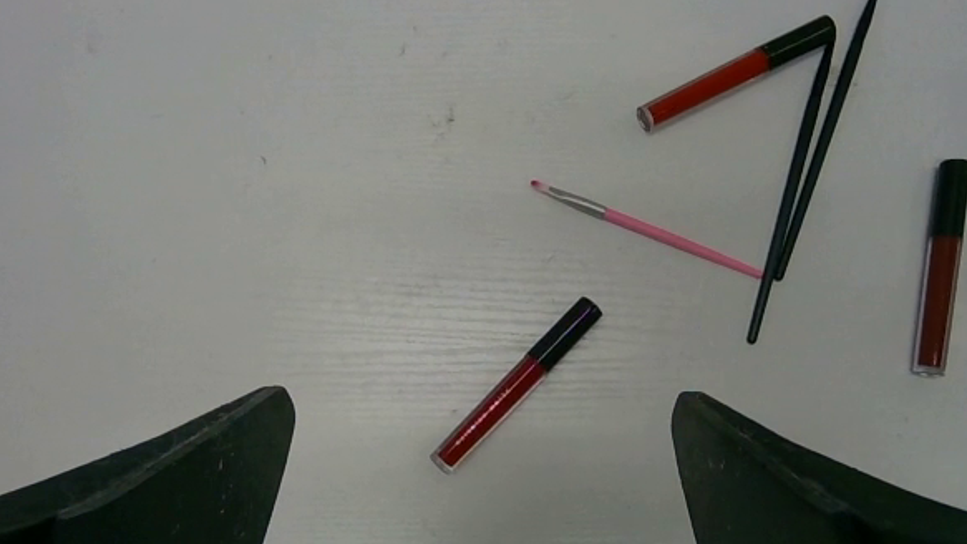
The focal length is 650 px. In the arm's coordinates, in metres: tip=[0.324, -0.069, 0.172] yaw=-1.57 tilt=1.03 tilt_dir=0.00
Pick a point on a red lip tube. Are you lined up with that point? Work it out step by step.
Red lip tube: at (516, 383)
Going straight down, the gripper lands at: (495, 415)
Gap right in the picture ≈ 0.010 m
Gap up in the picture ≈ 0.014 m
Picture right, in the arm's axes = (cos(yaw), sin(yaw)) = (cos(-1.57), sin(-1.57)) = (0.001, -1.000)
Picture up, in the arm's axes = (-sin(yaw), cos(yaw)) = (1.000, 0.001)
Move = gap right × picture right + gap up × picture up = 0.010 × (0.001, -1.000) + 0.014 × (1.000, 0.001) = (0.014, -0.010) m
New position = tip + move = (0.324, -0.069) + (0.014, -0.010) = (0.338, -0.079) m
Length of the move = √(0.014² + (-0.010)²) = 0.017 m
Lined up (within 0.02 m)? 0.017 < 0.02, so yes
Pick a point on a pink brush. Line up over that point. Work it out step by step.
Pink brush: at (646, 226)
Going straight down, the gripper lands at: (495, 415)
Gap right in the picture ≈ 0.072 m
Gap up in the picture ≈ 0.089 m
Picture right, in the arm's axes = (cos(yaw), sin(yaw)) = (cos(-1.57), sin(-1.57)) = (0.001, -1.000)
Picture up, in the arm's axes = (-sin(yaw), cos(yaw)) = (1.000, 0.001)
Move = gap right × picture right + gap up × picture up = 0.072 × (0.001, -1.000) + 0.089 × (1.000, 0.001) = (0.089, -0.072) m
New position = tip + move = (0.324, -0.069) + (0.089, -0.072) = (0.413, -0.141) m
Length of the move = √(0.089² + (-0.072)²) = 0.114 m
Lined up before moving (within 0.02 m)? 0.114 ≥ 0.02, so no
